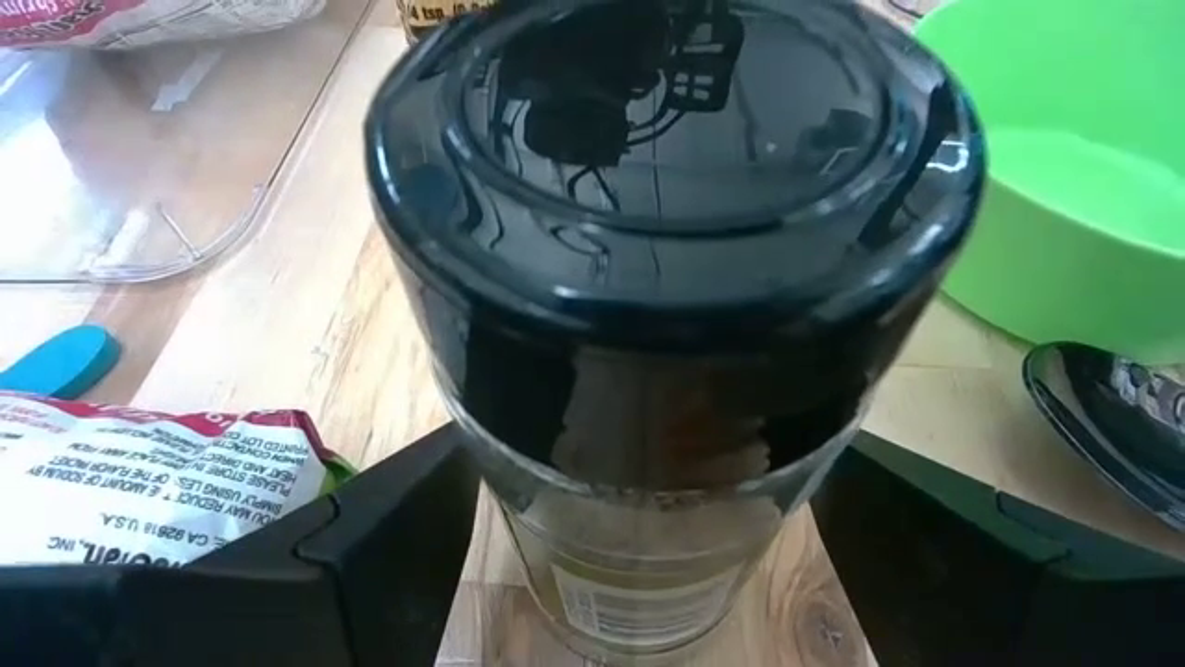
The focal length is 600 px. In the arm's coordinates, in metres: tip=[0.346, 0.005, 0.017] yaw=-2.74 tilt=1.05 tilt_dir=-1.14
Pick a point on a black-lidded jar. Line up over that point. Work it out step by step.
Black-lidded jar: at (676, 175)
Spot straight below the gripper: (652, 445)
Offset right in the image: about 0.001 m
Offset up in the image: about -0.012 m (measured parallel to the ground, though from here the point appears above the landing spot)
Image right, in the arm's axes = (cos(yaw), sin(yaw)) = (cos(-2.74), sin(-2.74)) = (-0.920, -0.391)
Image up, in the arm's axes = (-sin(yaw), cos(yaw)) = (0.391, -0.920)
Move = offset right * image right + offset up * image up = 0.001 * (-0.920, -0.391) + (-0.012) * (0.391, -0.920) = (-0.006, 0.011) m
New position = tip + move = (0.346, 0.005) + (-0.006, 0.011) = (0.340, 0.016) m
Length of the move = sqrt((-0.006)^2 + 0.011^2) = 0.013 m
Already lined up (within 0.02 m)? 0.013 < 0.02, so yes
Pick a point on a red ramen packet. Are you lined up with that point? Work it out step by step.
Red ramen packet: at (134, 484)
Spot straight below the gripper: (652, 445)
Offset right in the image: about -0.085 m
Offset up in the image: about -0.012 m
Image right, in the arm's axes = (cos(yaw), sin(yaw)) = (cos(-2.74), sin(-2.74)) = (-0.920, -0.391)
Image up, in the arm's axes = (-sin(yaw), cos(yaw)) = (0.391, -0.920)
Move = offset right * image right + offset up * image up = -0.085 * (-0.920, -0.391) + (-0.012) * (0.391, -0.920) = (0.074, 0.044) m
New position = tip + move = (0.346, 0.005) + (0.074, 0.044) = (0.420, 0.049) m
Length of the move = sqrt(0.074^2 + 0.044^2) = 0.086 m
Lined up (within 0.02 m)? 0.086 >= 0.02, so no
